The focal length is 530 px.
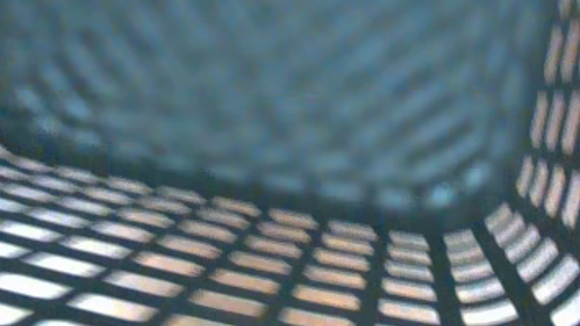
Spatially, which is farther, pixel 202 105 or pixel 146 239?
pixel 202 105

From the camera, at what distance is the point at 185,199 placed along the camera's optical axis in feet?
1.099

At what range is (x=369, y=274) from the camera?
25.5 cm

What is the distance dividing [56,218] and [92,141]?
4.18 inches

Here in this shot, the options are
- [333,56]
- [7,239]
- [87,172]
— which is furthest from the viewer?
[87,172]

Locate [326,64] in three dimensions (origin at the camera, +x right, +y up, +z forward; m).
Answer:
(0.023, 0.061, 0.331)

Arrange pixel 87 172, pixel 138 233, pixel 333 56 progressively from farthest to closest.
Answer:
pixel 87 172 > pixel 333 56 > pixel 138 233

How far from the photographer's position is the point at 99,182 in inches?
13.58

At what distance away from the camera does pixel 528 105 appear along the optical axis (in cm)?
30.3

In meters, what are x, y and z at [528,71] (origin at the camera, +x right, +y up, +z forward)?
(0.139, 0.053, 0.303)

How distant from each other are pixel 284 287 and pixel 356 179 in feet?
0.387

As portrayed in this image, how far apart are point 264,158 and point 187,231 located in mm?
84

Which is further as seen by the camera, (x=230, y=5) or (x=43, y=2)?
(x=43, y=2)

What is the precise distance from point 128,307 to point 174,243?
0.211 ft

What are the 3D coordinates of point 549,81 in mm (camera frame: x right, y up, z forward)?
(140, 44, 279)

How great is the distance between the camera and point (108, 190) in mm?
332

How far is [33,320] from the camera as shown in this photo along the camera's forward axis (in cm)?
18.7

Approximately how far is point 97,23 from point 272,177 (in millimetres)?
156

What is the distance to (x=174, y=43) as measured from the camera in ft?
1.153

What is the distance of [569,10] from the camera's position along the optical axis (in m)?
0.267

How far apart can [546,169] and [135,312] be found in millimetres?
204

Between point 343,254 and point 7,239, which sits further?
point 343,254

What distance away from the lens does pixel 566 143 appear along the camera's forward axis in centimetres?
24.6
